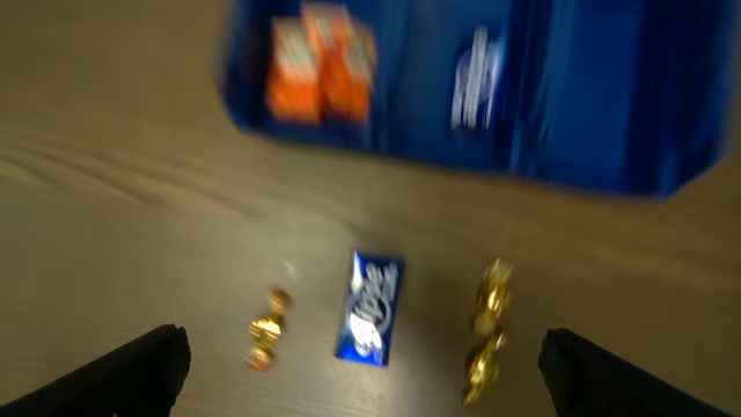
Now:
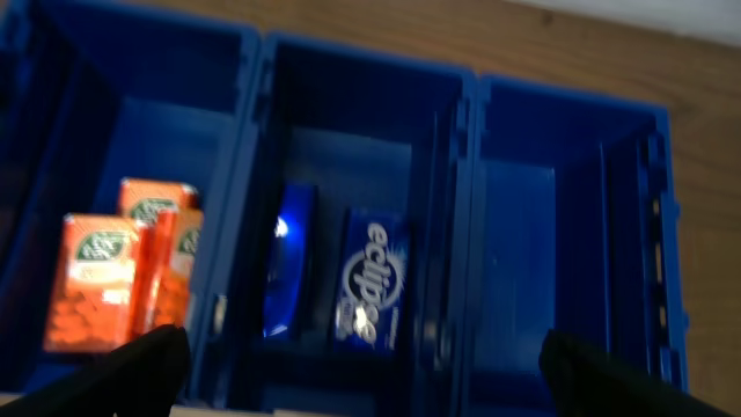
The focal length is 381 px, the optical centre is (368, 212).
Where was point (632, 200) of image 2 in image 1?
[696, 21]
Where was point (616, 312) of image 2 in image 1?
[672, 111]
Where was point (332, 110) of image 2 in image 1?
out of view
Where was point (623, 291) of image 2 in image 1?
[679, 93]
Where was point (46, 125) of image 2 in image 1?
out of view
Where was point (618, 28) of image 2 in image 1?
out of view
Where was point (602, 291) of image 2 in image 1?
[662, 100]
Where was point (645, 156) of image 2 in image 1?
out of view
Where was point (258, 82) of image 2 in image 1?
out of view
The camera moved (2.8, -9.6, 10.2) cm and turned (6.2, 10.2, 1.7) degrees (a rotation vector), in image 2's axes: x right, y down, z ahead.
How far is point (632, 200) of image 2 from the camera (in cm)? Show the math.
In image 1: (696, 21)
Lens distortion: small
Without the rotation = (696, 21) rotated by (-6.2, -10.2, -1.7) degrees = (578, 82)
Disparity in y = 82 - 200 = -118 px
Pixels from centre = 82 - 212 = -130 px
Depth = (focal length · move down - pixels from centre · move ahead) / disparity = (381 · (-9.6) - (-130) · 10.2) / (-118) = (-3657.6 - (-1326)) / (-118) = -2331.6 / (-118) = 19.8 cm
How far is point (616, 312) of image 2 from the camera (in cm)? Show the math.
In image 1: (672, 111)
Lens distortion: small
Without the rotation = (672, 111) rotated by (-6.2, -10.2, -1.7) degrees = (567, 156)
Disparity in y = 156 - 312 = -156 px
Pixels from centre = 156 - 212 = -56 px
Depth = (focal length · move down - pixels from centre · move ahead) / disparity = (381 · (-9.6) - (-56) · 10.2) / (-156) = (-3657.6 - (-571.2)) / (-156) = -3086.4 / (-156) = 19.8 cm
